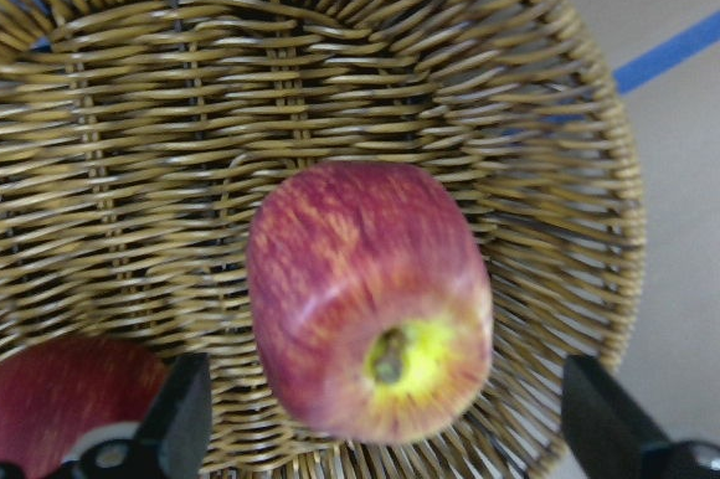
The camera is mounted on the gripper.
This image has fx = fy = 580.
Side to side, the width of the apple is about 0.058 m.
